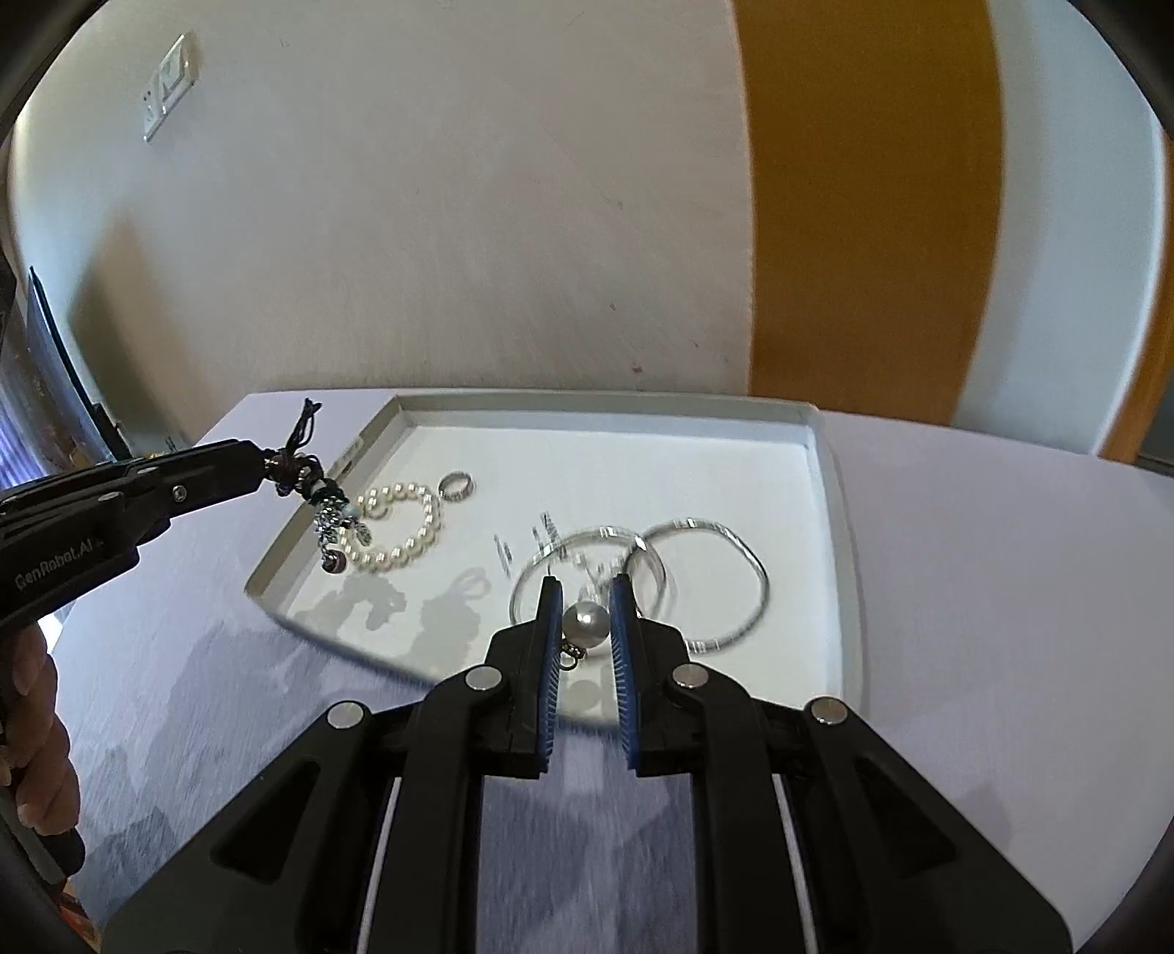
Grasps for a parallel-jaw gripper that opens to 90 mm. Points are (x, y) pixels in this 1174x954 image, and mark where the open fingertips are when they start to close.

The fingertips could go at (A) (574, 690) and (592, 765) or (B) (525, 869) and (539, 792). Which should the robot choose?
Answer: A

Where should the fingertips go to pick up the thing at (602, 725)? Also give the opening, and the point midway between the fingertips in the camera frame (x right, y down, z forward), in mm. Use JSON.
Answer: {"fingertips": [[583, 754], [597, 696]], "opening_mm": 25, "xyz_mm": [3, 96, 158]}

